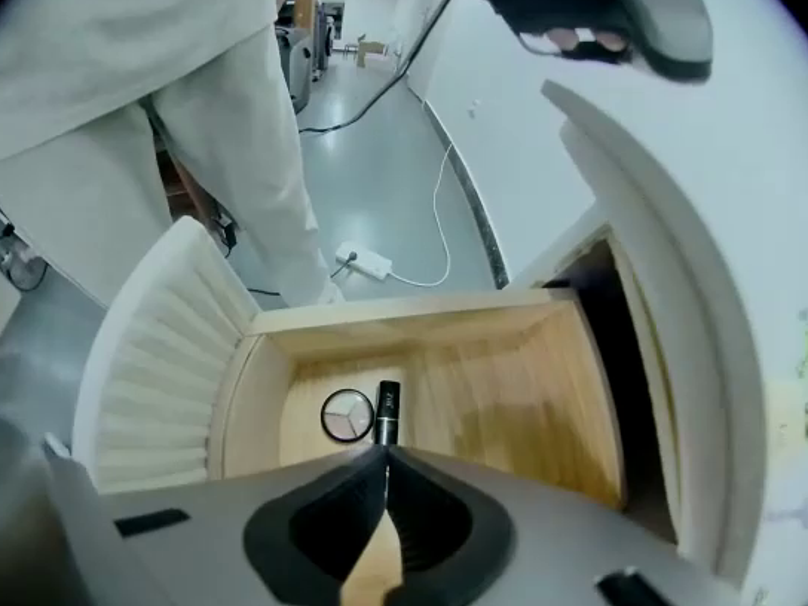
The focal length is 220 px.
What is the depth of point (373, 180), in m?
1.12
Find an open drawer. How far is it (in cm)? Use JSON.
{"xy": [502, 389], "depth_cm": 24.3}
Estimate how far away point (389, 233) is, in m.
1.01
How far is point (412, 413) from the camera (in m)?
0.22
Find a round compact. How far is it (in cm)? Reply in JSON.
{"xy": [346, 418], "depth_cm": 21.1}
